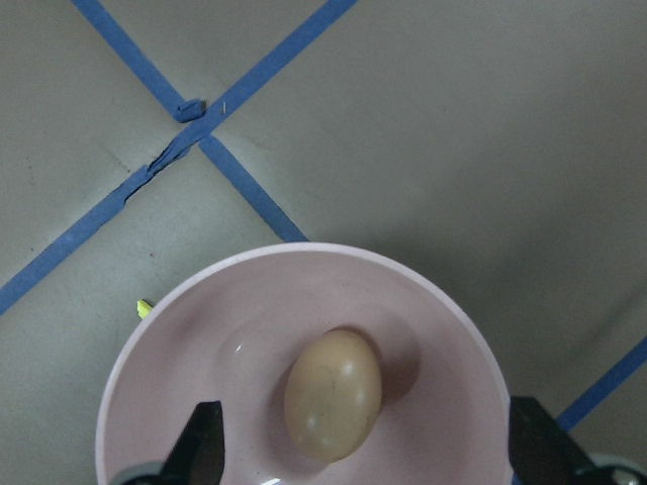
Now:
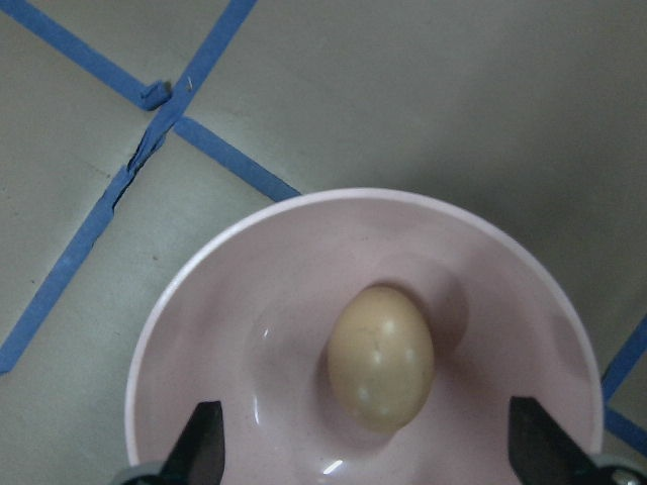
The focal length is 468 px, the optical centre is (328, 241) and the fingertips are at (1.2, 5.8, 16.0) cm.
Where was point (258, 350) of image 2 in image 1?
[226, 361]
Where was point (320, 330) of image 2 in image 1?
[285, 356]
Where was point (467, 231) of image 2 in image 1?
[436, 305]
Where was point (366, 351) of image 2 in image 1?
[323, 387]
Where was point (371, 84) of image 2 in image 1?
[382, 149]
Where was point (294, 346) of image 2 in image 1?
[259, 364]
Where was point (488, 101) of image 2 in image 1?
[477, 188]
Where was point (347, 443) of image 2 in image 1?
[284, 463]
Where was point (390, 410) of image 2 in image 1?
[331, 444]
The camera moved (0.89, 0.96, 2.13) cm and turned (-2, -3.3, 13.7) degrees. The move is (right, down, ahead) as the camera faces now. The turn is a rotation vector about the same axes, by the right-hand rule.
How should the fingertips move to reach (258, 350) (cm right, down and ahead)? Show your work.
Same point in image 1: (226, 361)
Lens distortion: small
With the camera's turn undone = (226, 361) rotated by (2, 3.3, -13.7) degrees = (283, 360)
Shift in x = 283 - 258 = 25 px
Pixels from centre = 283 - 328 = -45 px
Depth = (focal length * move right - pixels from centre * move ahead) / shift = (468 * 0.89 - (-45) * 2.13) / 25 = (416.52 - (-95.85)) / 25 = 512.37 / 25 = 20.5 cm
Right of the camera = (x - centre x) * depth / focal length = (258 - 328) * 20.5 / 468 = -3.1 cm
Down from the camera = (y - centre y) * depth / focal length = (350 - 241) * 20.5 / 468 = 4.8 cm
From the fingertips = (right, down, depth) - fingertips = (-3.1, 4.8, 20.5) - (1.2, 5.8, 16.0) = (-4.3, -1.0, 4.5) cm
Between the fingers? no
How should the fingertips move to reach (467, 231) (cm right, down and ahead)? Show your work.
Same point in image 1: (436, 305)
Lens distortion: small
With the camera's turn undone = (436, 305) rotated by (2, 3.3, -13.7) degrees = (475, 259)
Shift in y = 259 - 231 = 28 px
Pixels from centre = 259 - 241 = 18 px
Depth = (focal length * move down - pixels from centre * move ahead) / shift = (468 * 0.96 - 18 * 2.13) / 28 = (449.28 - 38.34) / 28 = 410.94 / 28 = 14.7 cm
Right of the camera = (x - centre x) * depth / focal length = (467 - 328) * 14.7 / 468 = 4.4 cm
Down from the camera = (y - centre y) * depth / focal length = (231 - 241) * 14.7 / 468 = -0.3 cm
From the fingertips = (right, down, depth) - fingertips = (4.4, -0.3, 14.7) - (1.2, 5.8, 16.0) = (3.2, -6.1, -1.3) cm
Between the fingers? no
